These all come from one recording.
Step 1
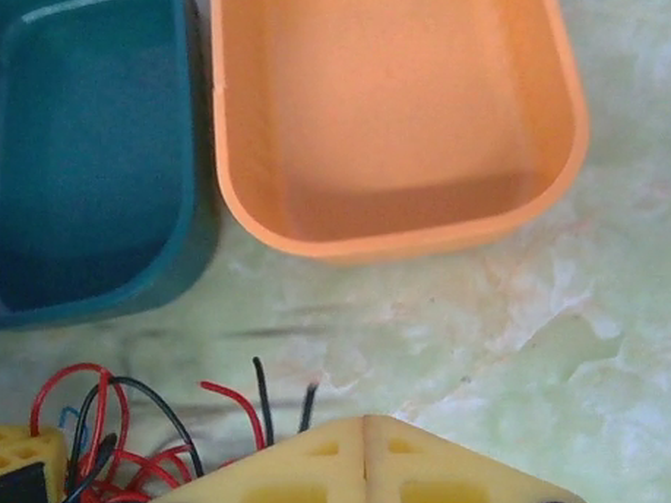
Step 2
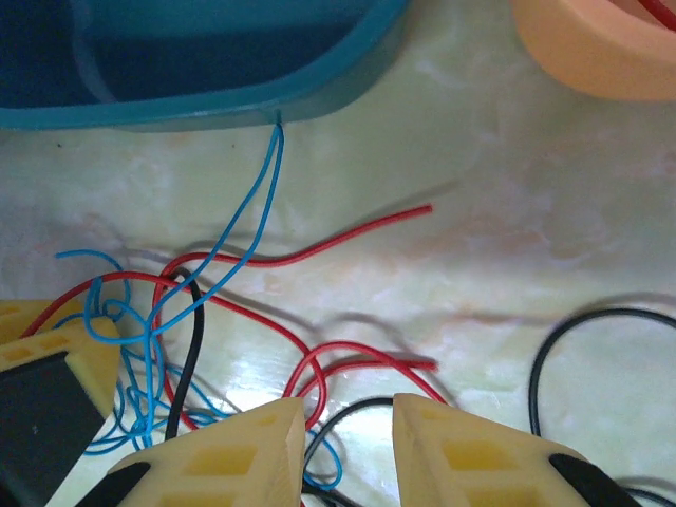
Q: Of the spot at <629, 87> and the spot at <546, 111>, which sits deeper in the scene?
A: spot at <546, 111>
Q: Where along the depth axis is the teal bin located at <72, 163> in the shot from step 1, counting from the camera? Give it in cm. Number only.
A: 34.7
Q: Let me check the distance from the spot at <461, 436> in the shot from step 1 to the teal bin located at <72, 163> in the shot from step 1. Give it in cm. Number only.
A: 27.2
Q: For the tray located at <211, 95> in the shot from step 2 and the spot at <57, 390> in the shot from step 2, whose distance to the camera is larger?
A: spot at <57, 390> in the shot from step 2
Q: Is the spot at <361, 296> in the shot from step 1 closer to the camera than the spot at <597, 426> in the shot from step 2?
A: No
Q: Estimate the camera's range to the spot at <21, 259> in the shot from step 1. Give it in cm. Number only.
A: 33.5
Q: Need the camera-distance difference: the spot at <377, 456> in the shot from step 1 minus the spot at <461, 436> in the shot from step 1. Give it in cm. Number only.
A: -19.5
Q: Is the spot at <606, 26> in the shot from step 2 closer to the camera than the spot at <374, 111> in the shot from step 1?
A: Yes
